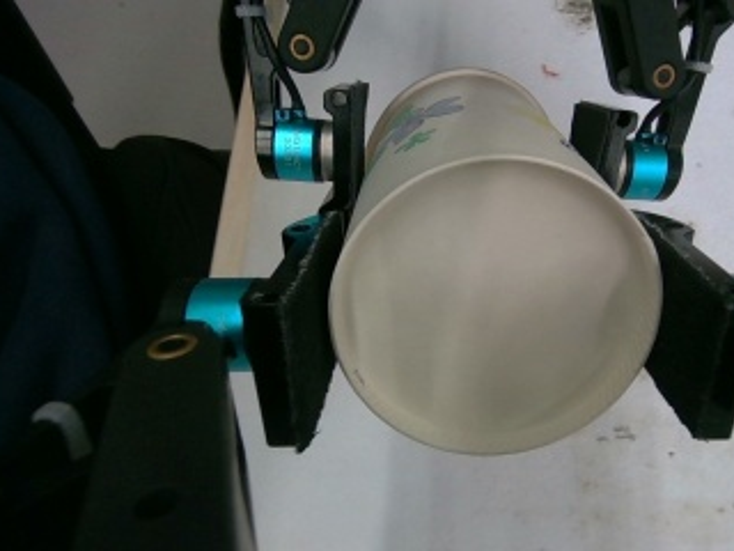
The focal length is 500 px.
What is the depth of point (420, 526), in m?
0.185
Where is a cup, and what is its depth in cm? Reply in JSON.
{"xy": [494, 304], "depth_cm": 8.1}
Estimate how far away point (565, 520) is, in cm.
19.1
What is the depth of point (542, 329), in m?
0.083
